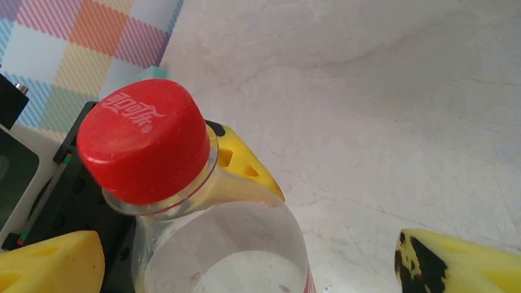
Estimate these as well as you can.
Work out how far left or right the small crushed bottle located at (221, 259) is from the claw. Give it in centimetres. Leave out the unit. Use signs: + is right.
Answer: -0.8
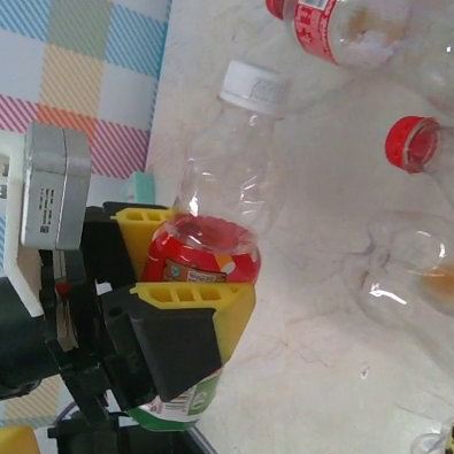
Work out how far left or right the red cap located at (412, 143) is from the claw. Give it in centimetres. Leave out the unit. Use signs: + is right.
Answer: 9.7
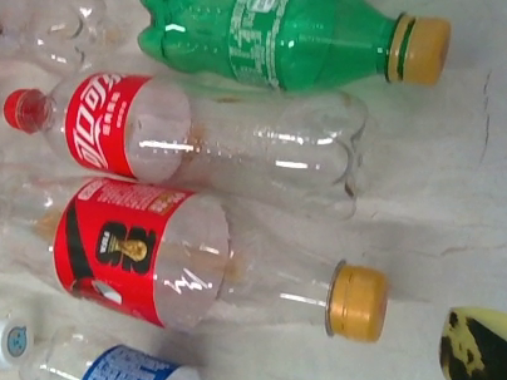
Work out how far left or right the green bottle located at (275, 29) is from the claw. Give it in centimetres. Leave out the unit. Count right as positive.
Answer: 3.9
